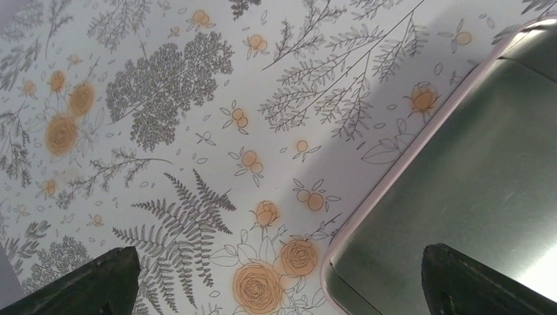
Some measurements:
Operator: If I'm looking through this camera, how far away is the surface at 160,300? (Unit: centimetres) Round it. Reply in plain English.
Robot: The scene depth at the surface at 160,300 is 25 centimeters.
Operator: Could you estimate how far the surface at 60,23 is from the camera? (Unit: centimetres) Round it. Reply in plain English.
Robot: From where the picture was taken, the surface at 60,23 is about 30 centimeters away.
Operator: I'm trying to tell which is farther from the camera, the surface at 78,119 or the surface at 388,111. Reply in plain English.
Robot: Of the surface at 78,119 and the surface at 388,111, the more remote from the camera is the surface at 78,119.
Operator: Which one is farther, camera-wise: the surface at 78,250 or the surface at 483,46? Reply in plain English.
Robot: Measured from the camera, the farther of the surface at 78,250 and the surface at 483,46 is the surface at 78,250.
